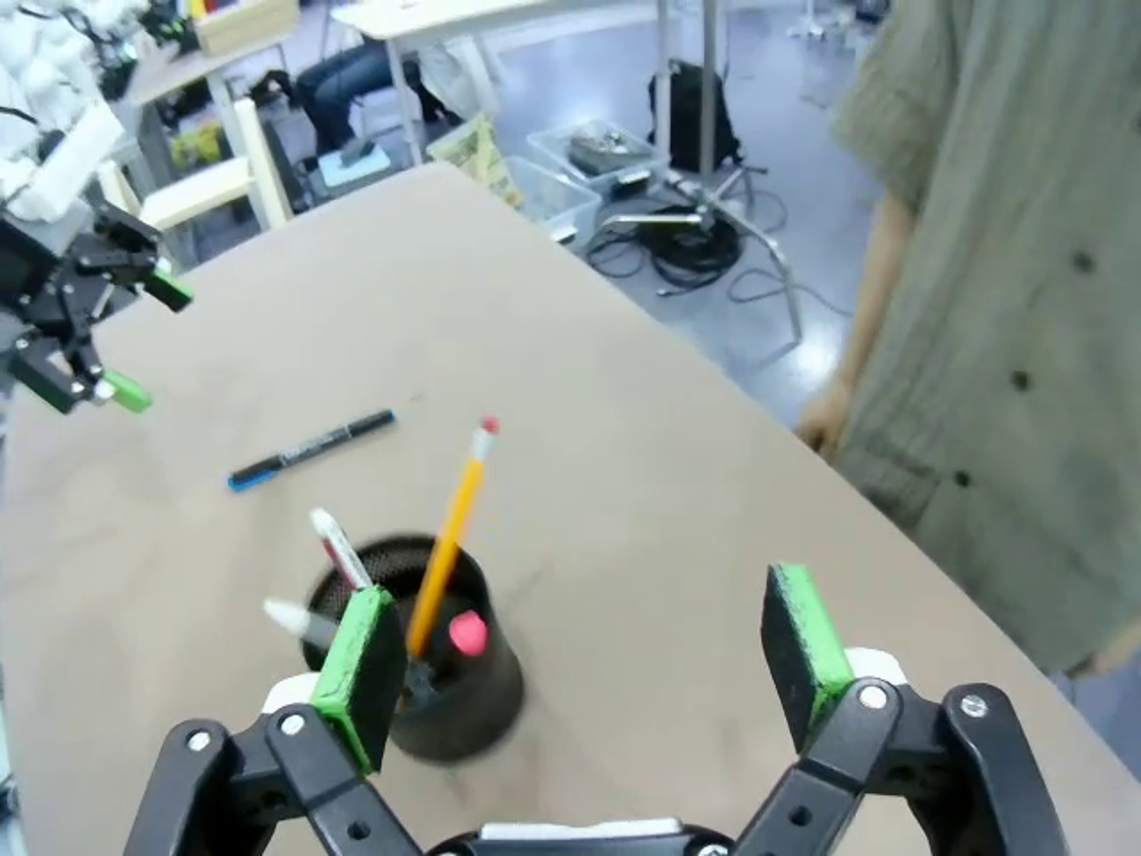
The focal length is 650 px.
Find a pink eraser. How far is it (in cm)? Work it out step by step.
Position in the image: (466, 632)
Edge pixels: (468, 610), (468, 655)
Size in the image = 655 - 610 = 45 px
True size ~ 1.6 cm
Depth = focal length * true size / size in the image = 650 * 1.6 / 45 = 23.1 cm
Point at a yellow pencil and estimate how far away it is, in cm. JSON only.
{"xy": [446, 551], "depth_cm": 25.8}
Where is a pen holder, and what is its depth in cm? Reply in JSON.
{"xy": [441, 726], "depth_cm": 25.5}
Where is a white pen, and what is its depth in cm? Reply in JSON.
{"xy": [346, 562], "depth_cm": 24.6}
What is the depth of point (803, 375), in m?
1.62
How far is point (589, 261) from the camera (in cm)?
200.1
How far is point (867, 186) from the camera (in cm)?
229.0
